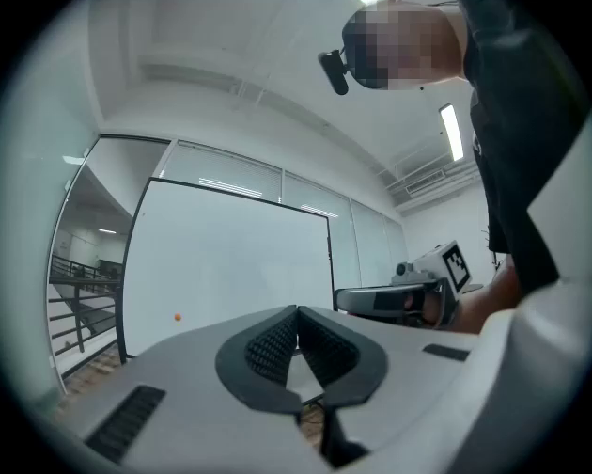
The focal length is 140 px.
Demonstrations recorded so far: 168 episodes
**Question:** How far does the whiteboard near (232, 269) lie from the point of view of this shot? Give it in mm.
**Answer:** Roughly 685 millimeters from the viewpoint.

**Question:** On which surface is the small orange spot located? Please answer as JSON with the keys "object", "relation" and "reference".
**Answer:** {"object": "small orange spot", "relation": "on", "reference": "whiteboard"}

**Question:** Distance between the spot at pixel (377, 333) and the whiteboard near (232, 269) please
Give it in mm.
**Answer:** They're about 733 millimeters apart.

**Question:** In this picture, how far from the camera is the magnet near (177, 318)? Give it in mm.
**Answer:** 488 millimeters from the camera.

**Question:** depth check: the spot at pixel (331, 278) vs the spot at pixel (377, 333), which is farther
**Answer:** The farther one is the spot at pixel (331, 278).

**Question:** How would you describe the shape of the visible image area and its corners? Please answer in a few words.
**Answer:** Rounded fisheye view with dark corners

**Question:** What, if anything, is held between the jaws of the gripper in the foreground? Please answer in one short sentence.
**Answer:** The gripper in the foreground is not holding anything.

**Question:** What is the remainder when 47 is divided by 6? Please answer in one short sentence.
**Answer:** The remainder is 5.

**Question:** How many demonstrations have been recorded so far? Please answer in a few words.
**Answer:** 168 episodes

